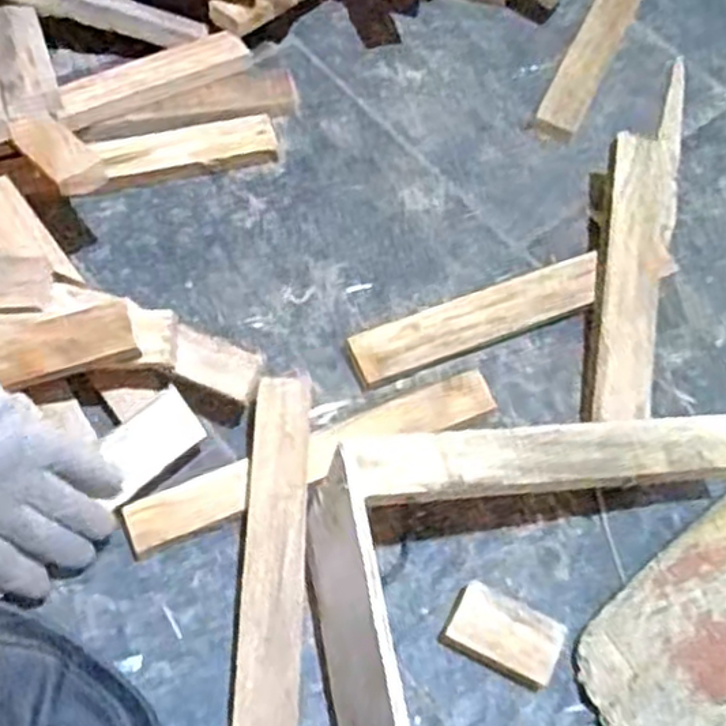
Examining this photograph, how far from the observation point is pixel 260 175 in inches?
29.73

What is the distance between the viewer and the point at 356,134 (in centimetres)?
79.0

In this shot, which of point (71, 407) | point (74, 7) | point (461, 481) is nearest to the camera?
point (461, 481)

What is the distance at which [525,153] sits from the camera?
80.5cm

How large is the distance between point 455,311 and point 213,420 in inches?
8.05

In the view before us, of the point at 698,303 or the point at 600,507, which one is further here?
the point at 698,303

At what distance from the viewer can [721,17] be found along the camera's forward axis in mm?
939

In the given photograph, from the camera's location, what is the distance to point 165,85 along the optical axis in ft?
2.461

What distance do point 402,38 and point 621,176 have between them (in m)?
0.259

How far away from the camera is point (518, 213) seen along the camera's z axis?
771 mm

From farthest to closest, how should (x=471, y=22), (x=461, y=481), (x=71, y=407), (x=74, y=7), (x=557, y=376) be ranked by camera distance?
1. (x=471, y=22)
2. (x=74, y=7)
3. (x=557, y=376)
4. (x=71, y=407)
5. (x=461, y=481)

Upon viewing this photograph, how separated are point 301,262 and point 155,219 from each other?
0.416 feet

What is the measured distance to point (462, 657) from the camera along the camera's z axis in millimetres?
574

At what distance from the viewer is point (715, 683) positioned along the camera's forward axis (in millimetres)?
571

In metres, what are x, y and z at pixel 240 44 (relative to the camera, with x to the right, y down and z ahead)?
(-0.110, -0.283, 0.782)

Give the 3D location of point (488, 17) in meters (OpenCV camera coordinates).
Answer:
(0.120, -0.337, 0.882)

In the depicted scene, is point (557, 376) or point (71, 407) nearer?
point (71, 407)

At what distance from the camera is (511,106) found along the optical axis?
0.829m

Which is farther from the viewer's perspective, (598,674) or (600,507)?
(600,507)

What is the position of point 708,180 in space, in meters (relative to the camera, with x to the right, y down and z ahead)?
(0.306, -0.162, 0.818)

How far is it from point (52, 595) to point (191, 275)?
0.274 m

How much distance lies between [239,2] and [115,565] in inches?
19.76

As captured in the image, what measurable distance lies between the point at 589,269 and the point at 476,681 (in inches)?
13.22
